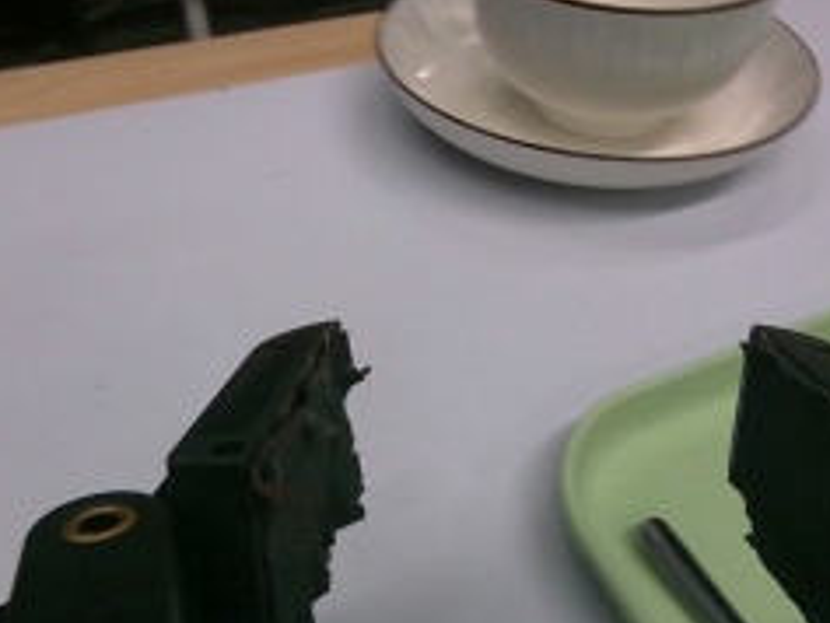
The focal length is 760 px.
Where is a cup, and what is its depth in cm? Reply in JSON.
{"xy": [625, 19], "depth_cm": 24.2}
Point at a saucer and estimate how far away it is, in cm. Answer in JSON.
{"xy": [670, 162], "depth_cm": 25.6}
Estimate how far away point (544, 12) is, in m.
0.250
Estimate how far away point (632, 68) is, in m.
0.256
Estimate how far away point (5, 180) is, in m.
0.287
